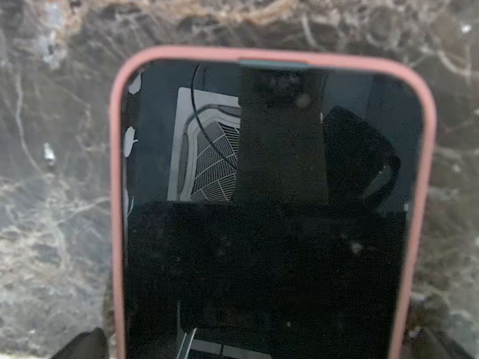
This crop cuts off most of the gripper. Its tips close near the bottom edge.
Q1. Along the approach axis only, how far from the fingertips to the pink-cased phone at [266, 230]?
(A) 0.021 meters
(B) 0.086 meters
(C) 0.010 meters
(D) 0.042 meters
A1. C

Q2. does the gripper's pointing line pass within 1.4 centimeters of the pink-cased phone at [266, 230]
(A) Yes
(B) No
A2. B

